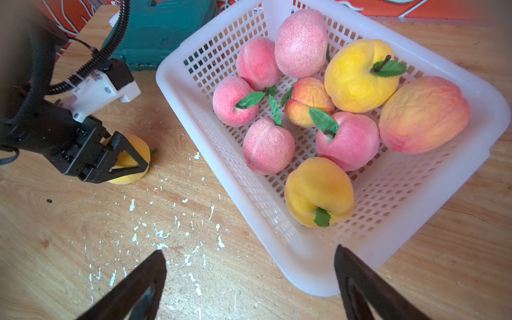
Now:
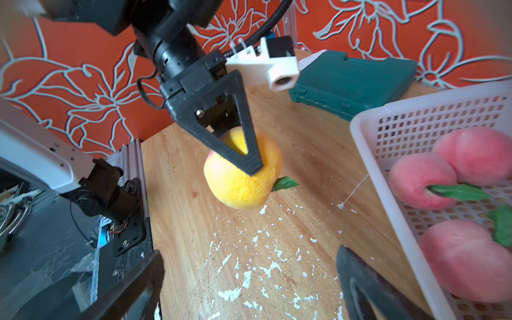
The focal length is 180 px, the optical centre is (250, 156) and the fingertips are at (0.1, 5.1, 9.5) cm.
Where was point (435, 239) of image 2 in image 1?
[245, 145]
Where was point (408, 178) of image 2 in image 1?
[220, 105]
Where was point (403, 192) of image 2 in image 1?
[224, 118]
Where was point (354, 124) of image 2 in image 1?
[159, 76]
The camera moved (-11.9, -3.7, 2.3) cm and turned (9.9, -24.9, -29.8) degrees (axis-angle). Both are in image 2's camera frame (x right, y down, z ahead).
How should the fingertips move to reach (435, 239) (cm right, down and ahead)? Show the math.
In image 1: (245, 145)
Lens distortion: small
Without the rotation = (245, 145) rotated by (-9.9, 24.9, 29.8) degrees = (322, 196)
Shift in x = 322 - 435 = -113 px
Pixels from centre = 322 - 250 = 72 px
Depth = (focal length × move right - pixels from centre × move ahead) / shift = (180 × (-11.9) - 72 × 2.3) / (-113) = (-2142 - 165.6) / (-113) = -2307.6 / (-113) = 20.4 cm
Right of the camera ≈ 21.1 cm
Down from the camera ≈ 8.9 cm
From the fingertips = (right, down, depth) - fingertips = (21.1, 8.9, 20.4) - (0.1, 5.1, 9.5) = (21.0, 3.8, 10.9) cm
If I closed now, would that point be between the fingertips? no
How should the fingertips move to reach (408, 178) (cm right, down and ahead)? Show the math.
In image 1: (220, 105)
Lens distortion: small
Without the rotation = (220, 105) rotated by (-9.9, 24.9, 29.8) degrees = (318, 147)
Shift in x = 318 - 408 = -90 px
Pixels from centre = 318 - 250 = 68 px
Depth = (focal length × move right - pixels from centre × move ahead) / shift = (180 × (-11.9) - 68 × 2.3) / (-90) = (-2142 - 156.4) / (-90) = -2298.4 / (-90) = 25.5 cm
Right of the camera ≈ 22.5 cm
Down from the camera ≈ 2.9 cm
From the fingertips = (right, down, depth) - fingertips = (22.5, 2.9, 25.5) - (0.1, 5.1, 9.5) = (22.4, -2.2, 16.0) cm
If I closed now, would that point be between the fingertips? no
